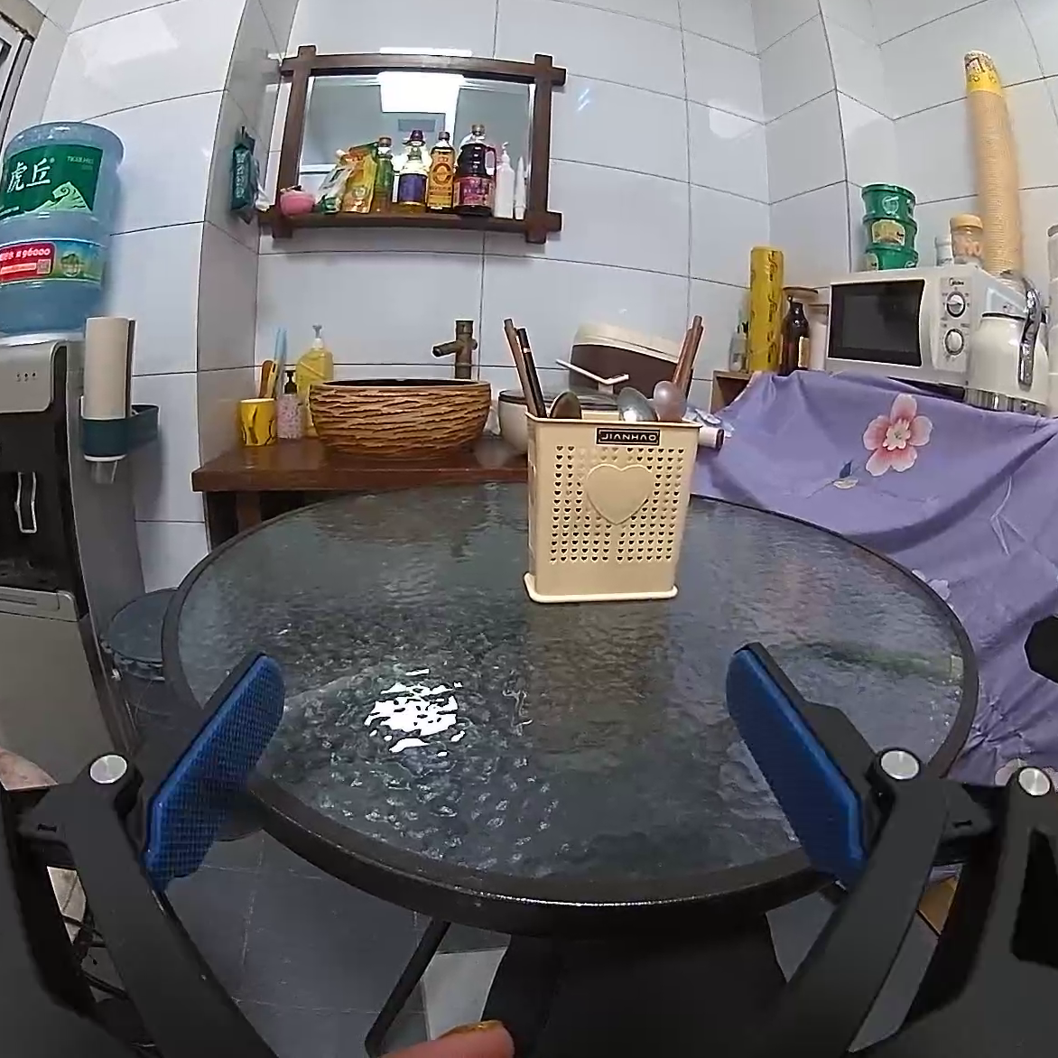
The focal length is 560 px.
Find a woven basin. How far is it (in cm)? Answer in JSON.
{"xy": [400, 413], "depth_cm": 99.9}
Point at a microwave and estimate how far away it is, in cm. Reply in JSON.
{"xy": [905, 323], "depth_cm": 90.6}
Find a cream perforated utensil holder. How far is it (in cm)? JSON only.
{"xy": [609, 508], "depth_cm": 45.0}
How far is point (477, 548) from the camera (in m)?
0.60
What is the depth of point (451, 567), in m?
0.55
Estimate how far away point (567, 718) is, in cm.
31.1
